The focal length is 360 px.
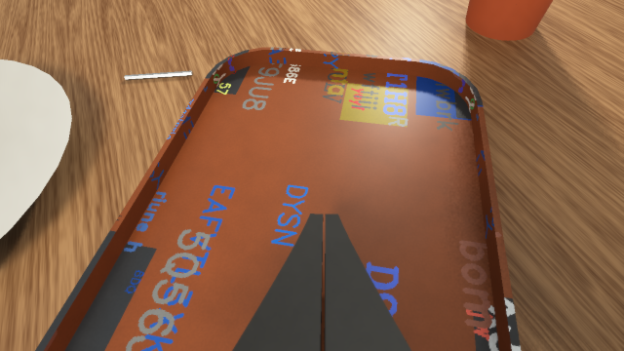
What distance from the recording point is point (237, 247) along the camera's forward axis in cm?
15.2

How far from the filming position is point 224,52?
9.92 inches

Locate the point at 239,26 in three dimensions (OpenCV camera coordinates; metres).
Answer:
(-0.055, -0.113, 0.273)

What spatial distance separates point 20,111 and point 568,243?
0.282 meters

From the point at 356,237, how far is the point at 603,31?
0.248 meters

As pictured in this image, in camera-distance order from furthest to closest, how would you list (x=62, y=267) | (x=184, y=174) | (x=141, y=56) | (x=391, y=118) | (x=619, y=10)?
(x=619, y=10) → (x=141, y=56) → (x=391, y=118) → (x=184, y=174) → (x=62, y=267)

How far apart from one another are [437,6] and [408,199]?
195mm

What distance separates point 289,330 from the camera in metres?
0.070

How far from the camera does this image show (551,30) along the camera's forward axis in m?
0.257

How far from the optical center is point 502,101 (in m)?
0.211

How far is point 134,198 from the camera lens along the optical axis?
6.21 inches

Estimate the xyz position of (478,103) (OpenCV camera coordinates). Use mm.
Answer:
(88, -38, 191)

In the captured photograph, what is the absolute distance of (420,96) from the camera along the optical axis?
0.211m

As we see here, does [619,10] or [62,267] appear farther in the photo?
[619,10]

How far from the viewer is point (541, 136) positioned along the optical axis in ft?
0.631

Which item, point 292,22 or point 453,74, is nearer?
point 453,74

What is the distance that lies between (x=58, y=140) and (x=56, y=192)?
2.6cm

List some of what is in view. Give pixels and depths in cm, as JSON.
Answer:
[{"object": "tray", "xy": [287, 168], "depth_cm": 17.9}]
